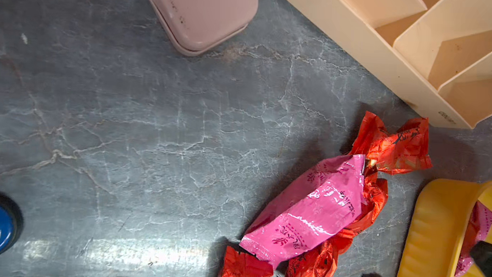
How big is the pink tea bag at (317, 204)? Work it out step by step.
Physical size ≈ 12.4 cm
Edge pixels: (250, 252), (362, 173)
Size in pixels = √((362 - 250)² + (252 - 173)²) = 137 px
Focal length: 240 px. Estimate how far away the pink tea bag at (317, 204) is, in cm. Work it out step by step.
Depth = focal length · physical size / size in pixels = 240 · 12.4 / 137 = 21.7 cm
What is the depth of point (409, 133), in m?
0.247
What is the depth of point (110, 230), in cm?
18.8
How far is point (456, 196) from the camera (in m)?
0.285
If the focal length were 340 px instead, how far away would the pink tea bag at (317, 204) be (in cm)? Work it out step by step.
Depth = focal length · physical size / size in pixels = 340 · 12.4 / 137 = 30.8 cm
